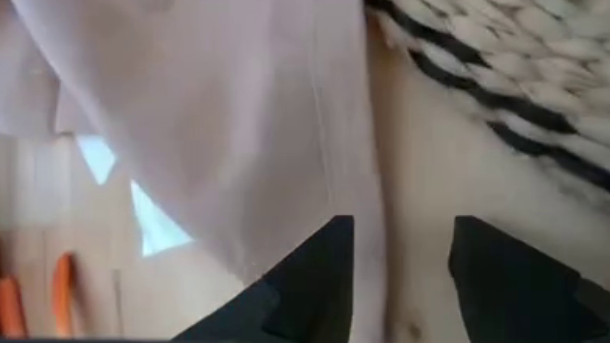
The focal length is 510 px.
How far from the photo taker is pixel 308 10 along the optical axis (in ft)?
0.42

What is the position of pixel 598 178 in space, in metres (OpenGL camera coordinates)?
(0.049, -0.001, -0.080)

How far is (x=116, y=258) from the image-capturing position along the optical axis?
206mm

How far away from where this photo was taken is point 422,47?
10.5 cm

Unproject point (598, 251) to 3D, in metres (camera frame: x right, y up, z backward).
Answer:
(0.052, -0.014, -0.084)

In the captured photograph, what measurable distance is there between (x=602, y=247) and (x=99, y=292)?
0.623ft

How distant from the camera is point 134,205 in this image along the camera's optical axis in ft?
0.65

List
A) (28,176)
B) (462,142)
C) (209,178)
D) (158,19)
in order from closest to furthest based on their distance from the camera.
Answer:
(462,142), (209,178), (158,19), (28,176)

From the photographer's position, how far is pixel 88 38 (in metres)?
0.19

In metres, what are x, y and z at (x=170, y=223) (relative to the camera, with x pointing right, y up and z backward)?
(-0.046, -0.018, -0.181)

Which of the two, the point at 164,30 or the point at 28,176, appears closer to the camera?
the point at 164,30

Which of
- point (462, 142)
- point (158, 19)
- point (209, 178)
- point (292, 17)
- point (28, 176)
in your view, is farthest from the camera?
point (28, 176)

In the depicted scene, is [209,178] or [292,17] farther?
[209,178]

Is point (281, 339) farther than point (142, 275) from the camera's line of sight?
No

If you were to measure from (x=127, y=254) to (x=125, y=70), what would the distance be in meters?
0.07

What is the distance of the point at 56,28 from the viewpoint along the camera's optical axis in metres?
0.19

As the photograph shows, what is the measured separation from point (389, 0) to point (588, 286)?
73 mm

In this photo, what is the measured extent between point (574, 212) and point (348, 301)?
4.4 centimetres

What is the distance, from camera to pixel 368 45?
0.12 metres

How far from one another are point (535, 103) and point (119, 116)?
0.14 metres

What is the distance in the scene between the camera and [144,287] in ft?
0.62

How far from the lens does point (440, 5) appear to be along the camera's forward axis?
10.0 cm
